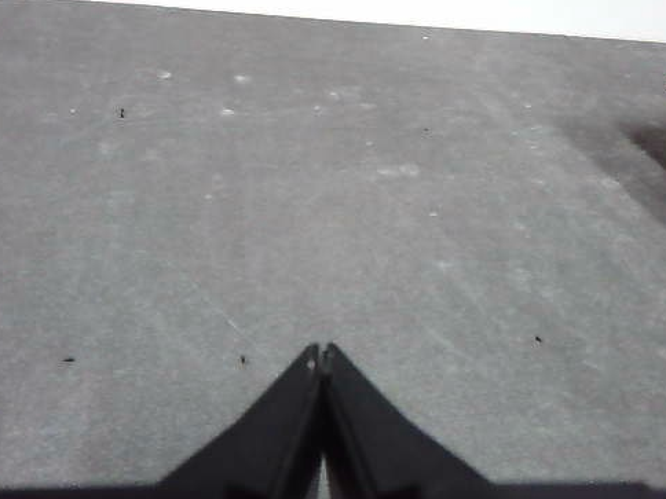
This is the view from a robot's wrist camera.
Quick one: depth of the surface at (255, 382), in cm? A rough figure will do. approx. 27 centimeters
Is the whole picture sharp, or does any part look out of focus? The dark shape at the bottom edge looks blurry, while the grey surface is clearer.
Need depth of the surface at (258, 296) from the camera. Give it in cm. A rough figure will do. approx. 31 centimeters
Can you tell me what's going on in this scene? The camera looks out over a mostly empty grey surface marked with small dark specks, pale spots and faint scratches. A dark gripper pokes in from the bottom with its tips close together, and a dark shadowy patch sits at the right edge.
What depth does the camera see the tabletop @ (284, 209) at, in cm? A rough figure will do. approx. 38 centimeters
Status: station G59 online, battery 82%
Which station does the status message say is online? Station G59
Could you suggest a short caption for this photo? Gripper above a bare grey surface
